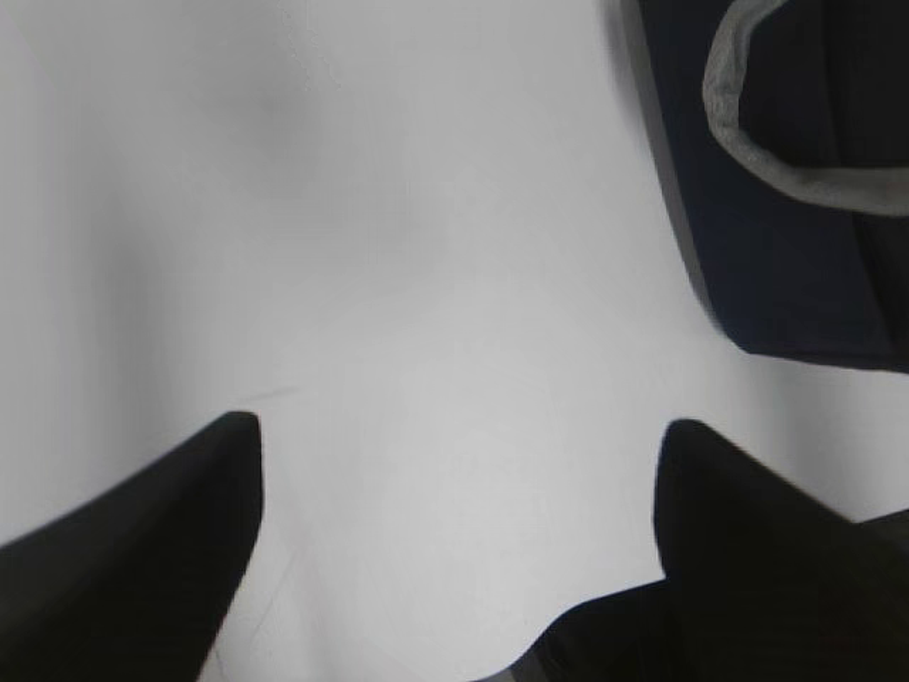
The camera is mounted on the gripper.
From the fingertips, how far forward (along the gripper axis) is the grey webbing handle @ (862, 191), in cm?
17.1 cm ahead.
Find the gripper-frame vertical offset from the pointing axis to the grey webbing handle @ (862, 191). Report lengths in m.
The gripper should go 0.021 m up.
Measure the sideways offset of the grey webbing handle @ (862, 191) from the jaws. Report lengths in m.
Roughly 0.154 m to the right.
